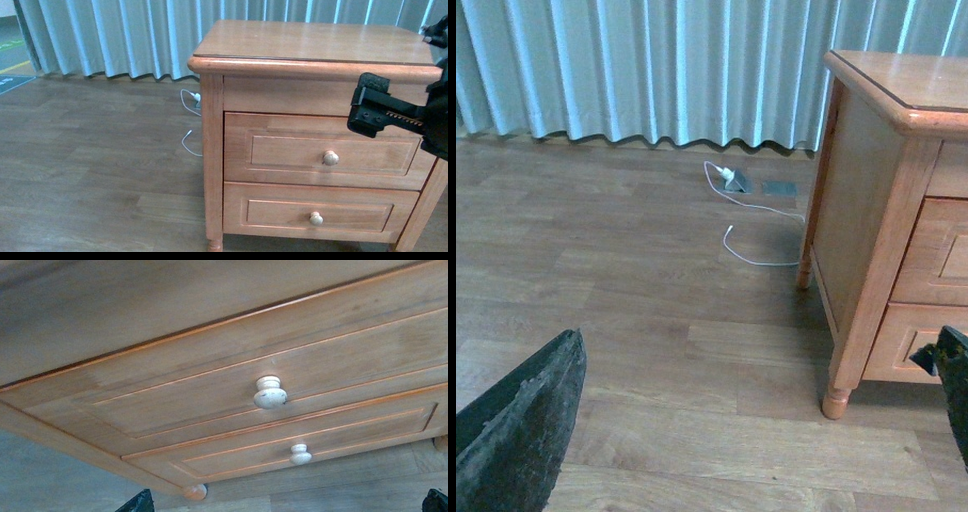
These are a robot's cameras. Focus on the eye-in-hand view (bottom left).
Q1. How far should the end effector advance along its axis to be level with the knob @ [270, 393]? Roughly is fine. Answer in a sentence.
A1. In the pointing direction, the distance still to close between the jaws and the knob @ [270, 393] is 14 cm.

